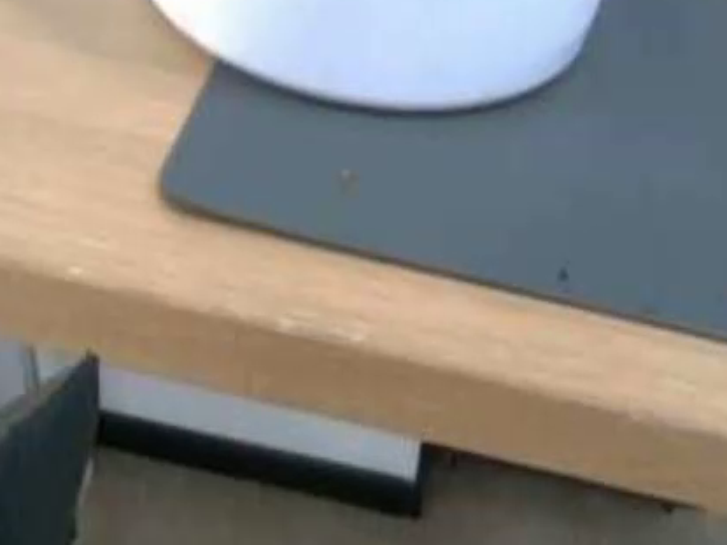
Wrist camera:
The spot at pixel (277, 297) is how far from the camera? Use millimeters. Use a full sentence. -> Looking through the camera, the spot at pixel (277, 297) is about 258 mm away.
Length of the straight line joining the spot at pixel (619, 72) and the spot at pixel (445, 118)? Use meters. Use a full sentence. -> From the spot at pixel (619, 72) to the spot at pixel (445, 118) it is 0.083 m.
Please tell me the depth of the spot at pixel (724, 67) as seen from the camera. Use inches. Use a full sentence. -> Measured from the camera, the spot at pixel (724, 67) is 14.5 in away.
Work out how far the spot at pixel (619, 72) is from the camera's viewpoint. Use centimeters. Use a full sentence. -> The depth of the spot at pixel (619, 72) is 35.5 cm.
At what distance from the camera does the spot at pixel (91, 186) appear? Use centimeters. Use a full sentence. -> Seen from the camera, the spot at pixel (91, 186) lies at a depth of 27.7 cm.
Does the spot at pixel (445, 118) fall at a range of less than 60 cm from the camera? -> yep
